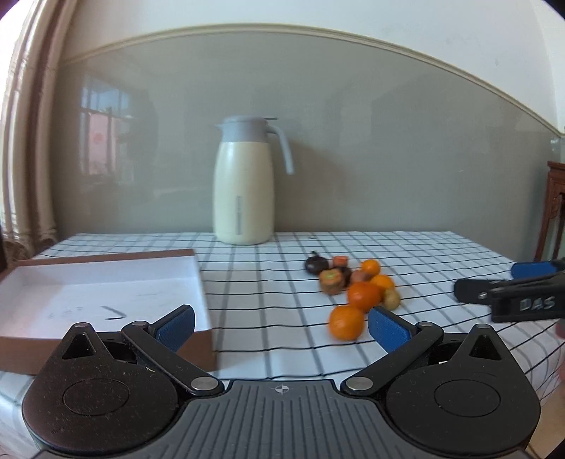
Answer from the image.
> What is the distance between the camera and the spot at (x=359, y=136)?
approximately 652 mm
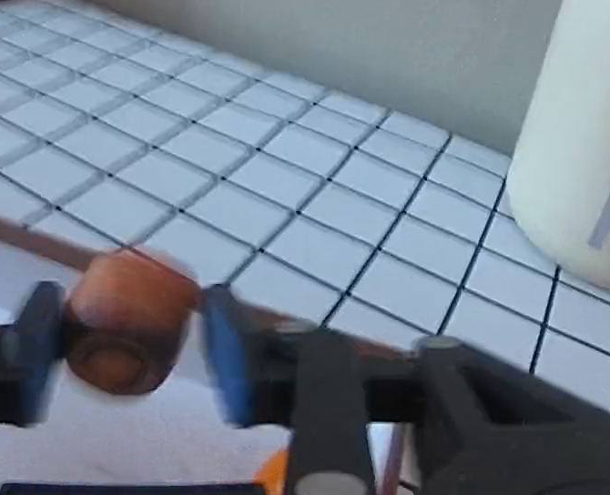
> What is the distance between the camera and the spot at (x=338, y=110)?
approximately 468 mm
